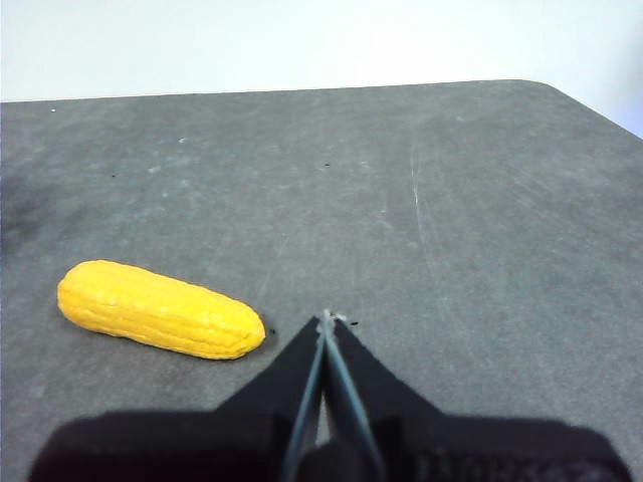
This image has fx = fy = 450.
claw tip to the corn distance	16.1 centimeters
